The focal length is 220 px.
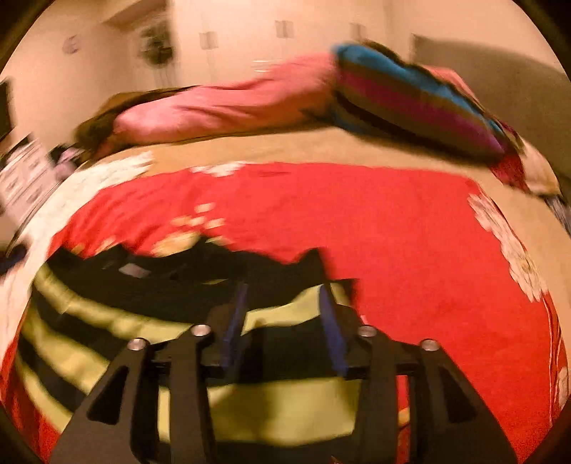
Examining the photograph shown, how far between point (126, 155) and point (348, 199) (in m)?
0.83

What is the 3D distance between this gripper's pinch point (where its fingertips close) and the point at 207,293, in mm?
93

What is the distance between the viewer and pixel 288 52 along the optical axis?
5.636 ft

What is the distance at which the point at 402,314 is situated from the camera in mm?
165

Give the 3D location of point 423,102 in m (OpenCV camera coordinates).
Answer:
(0.322, -0.305, 0.358)

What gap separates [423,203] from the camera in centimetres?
27.0

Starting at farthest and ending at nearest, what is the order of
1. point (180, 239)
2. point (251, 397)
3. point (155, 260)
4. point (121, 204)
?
point (121, 204) → point (180, 239) → point (155, 260) → point (251, 397)

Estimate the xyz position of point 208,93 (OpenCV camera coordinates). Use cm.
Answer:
(-25.7, -48.4, 60.5)

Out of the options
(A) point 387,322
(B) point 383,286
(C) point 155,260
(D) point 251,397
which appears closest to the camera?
(D) point 251,397

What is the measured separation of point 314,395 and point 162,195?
0.36 m

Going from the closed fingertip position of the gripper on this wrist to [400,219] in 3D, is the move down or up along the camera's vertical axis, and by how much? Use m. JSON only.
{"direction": "up", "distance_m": 0.056}

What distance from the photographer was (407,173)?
335 millimetres

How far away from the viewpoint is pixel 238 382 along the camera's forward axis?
0.348 ft

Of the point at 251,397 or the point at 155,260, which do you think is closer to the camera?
the point at 251,397

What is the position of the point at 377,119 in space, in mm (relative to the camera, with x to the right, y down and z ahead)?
(238, -292, 465)

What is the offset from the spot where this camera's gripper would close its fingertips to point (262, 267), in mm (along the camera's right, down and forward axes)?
(-21, -6, 72)

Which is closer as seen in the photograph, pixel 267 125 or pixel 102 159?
pixel 267 125

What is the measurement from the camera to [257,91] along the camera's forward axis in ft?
1.80

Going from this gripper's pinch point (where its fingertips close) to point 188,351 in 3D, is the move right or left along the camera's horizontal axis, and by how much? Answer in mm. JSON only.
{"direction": "left", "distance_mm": 34}

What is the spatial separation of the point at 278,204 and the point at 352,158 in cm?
23.2

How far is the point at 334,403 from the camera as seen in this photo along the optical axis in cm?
9.6

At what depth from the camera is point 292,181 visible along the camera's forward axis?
0.33 meters

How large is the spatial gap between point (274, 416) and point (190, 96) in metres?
0.87

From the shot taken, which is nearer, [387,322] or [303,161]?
[387,322]

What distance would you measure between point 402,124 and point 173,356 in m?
0.59

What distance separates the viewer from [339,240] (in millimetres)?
235

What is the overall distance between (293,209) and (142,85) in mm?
3502
